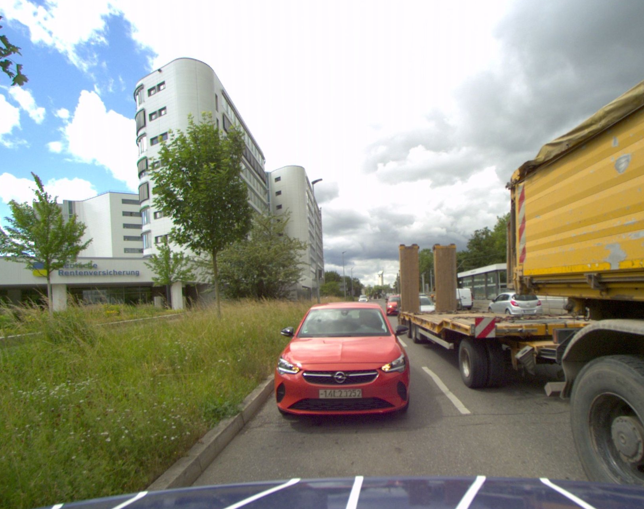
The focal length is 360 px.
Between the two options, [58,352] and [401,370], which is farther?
[58,352]

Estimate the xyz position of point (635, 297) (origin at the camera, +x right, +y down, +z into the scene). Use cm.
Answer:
(181, 24, 187)

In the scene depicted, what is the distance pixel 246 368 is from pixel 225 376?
3.64 feet

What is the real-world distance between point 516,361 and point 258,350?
15.6 ft

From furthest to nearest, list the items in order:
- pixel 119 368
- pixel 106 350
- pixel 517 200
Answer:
pixel 106 350, pixel 119 368, pixel 517 200

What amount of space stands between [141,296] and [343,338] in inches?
1708

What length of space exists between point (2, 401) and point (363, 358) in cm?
431

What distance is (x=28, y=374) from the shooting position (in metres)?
5.76

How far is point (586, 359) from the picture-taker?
90.0 inches

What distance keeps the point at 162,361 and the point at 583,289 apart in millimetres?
6091

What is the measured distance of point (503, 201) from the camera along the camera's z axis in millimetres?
3459

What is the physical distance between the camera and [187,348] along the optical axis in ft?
23.7

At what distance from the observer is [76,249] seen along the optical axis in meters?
17.2

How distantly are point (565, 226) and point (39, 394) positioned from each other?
673cm

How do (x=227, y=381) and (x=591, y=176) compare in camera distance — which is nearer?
(x=591, y=176)

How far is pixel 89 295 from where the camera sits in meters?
42.6

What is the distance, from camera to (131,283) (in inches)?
1615

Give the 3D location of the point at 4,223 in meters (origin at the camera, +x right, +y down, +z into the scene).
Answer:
(-13.16, -1.18, 17.01)

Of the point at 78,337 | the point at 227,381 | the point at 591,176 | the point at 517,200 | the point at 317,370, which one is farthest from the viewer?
the point at 78,337

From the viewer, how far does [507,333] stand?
5.18 m

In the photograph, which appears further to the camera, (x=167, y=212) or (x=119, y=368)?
(x=167, y=212)

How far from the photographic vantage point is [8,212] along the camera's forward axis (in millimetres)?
16698

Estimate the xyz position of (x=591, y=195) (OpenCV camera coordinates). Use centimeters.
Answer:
(175, -38, 220)
